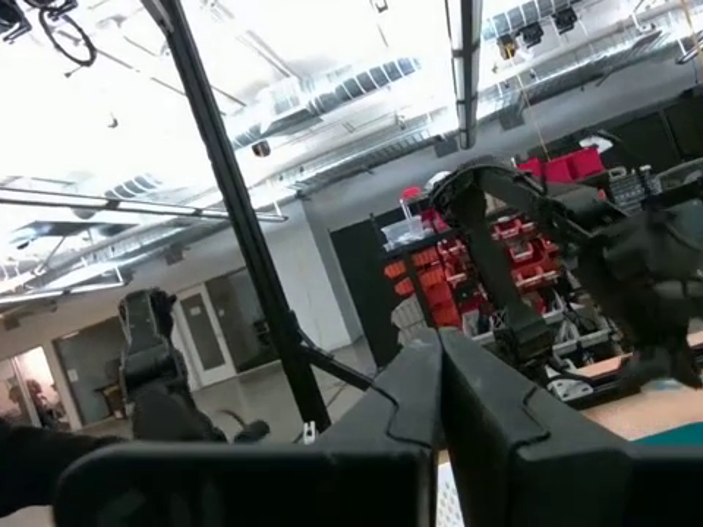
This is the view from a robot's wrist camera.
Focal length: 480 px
Prompt: I need to know which is nearer the camera, pixel (276, 63) or pixel (213, 290).
Options: pixel (276, 63) | pixel (213, 290)
Response: pixel (276, 63)

Prompt: From where this photo was taken, how far away is pixel (131, 264)?
Options: 3.7 m | 5.4 m
Response: 5.4 m

Prompt: So how far is pixel (513, 106) from pixel (276, 63)?
Options: 2.5 m | 1.7 m | 0.8 m | 1.2 m
Response: 2.5 m

Prompt: Estimate how far from the lens pixel (513, 106) is.
Options: 4.8 m | 1.7 m | 2.8 m | 1.0 m
Response: 4.8 m

Prompt: Is pixel (372, 123) farther from the camera than pixel (132, 37), or is it the other way around?
Options: pixel (132, 37) | pixel (372, 123)
Response: pixel (372, 123)

